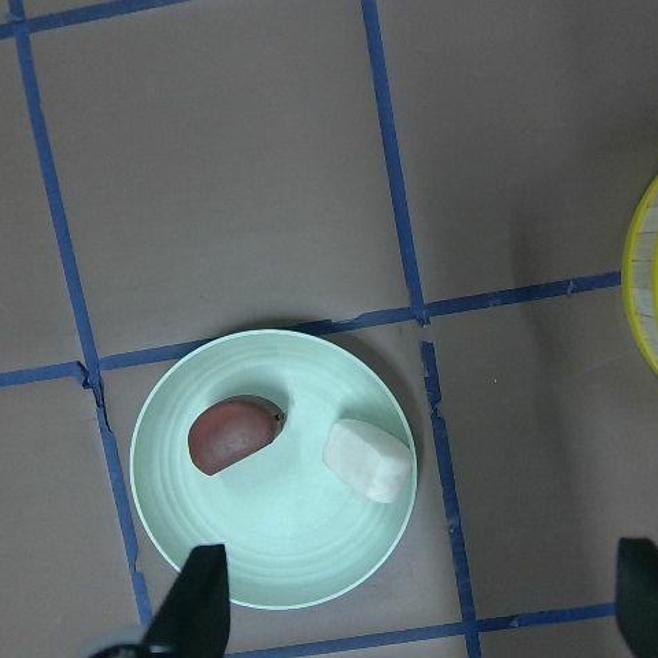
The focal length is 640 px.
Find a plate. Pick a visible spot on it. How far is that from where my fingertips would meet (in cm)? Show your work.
Where the fingertips would meet: at (417, 559), depth ~ 16.0 cm
Plate: at (305, 538), depth ~ 47.5 cm
Ahead = object depth - fingertip depth = 47.5 - 16.0 = 31.5 cm
Right of the fingertips ~ -6.0 cm
Down from the fingertips ~ 9.7 cm
Straight-line distance = sqrt(ahead**2 + right**2 + down**2) = sqrt(31.5**2 + (-6.0)**2 + 9.7**2) = 33.5 cm
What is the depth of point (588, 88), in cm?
43.7
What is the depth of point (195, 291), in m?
0.46
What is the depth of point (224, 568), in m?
0.14
